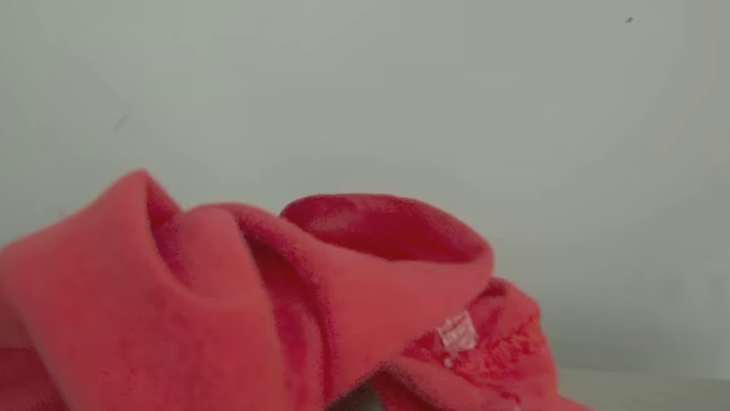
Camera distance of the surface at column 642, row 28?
48.7 cm

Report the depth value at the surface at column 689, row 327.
71.3 cm

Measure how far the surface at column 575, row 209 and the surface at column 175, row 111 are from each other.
35.9 cm

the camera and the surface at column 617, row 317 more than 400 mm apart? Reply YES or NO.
YES

